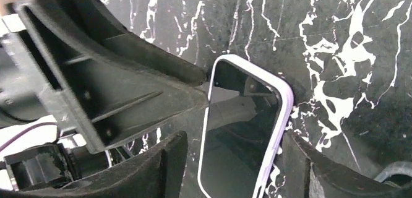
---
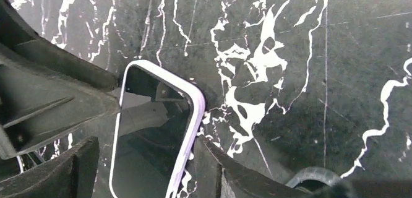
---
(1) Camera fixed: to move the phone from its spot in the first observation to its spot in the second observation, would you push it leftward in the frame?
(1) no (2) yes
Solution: (2)
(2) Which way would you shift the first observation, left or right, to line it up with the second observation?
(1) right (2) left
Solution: (2)
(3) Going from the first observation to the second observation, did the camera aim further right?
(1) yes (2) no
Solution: (1)
